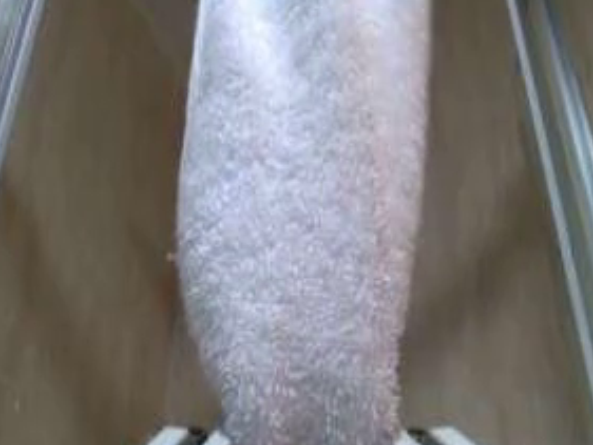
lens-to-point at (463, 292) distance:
1.3 m.
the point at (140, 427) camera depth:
1.3 m.
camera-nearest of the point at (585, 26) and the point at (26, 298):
The point at (26, 298).
